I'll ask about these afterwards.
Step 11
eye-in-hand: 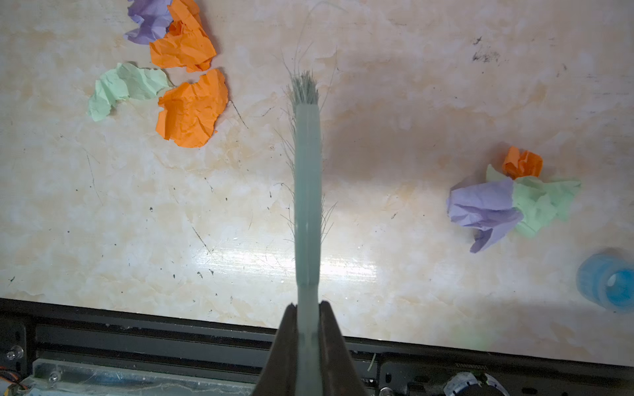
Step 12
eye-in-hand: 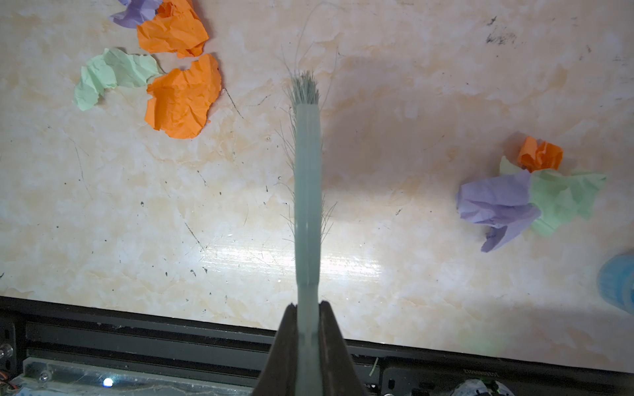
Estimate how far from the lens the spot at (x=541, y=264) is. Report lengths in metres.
0.22 metres
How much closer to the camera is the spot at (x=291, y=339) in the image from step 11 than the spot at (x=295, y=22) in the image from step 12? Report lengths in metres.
0.15 metres
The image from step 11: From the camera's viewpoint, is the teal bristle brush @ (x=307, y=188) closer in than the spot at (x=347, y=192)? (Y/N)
Y
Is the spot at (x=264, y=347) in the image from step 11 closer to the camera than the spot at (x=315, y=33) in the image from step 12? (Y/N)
N
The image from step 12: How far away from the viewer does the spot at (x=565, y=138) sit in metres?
0.21 metres
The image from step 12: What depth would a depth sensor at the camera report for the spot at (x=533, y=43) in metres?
0.21 metres
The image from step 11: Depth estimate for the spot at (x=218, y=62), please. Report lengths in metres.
0.24 metres
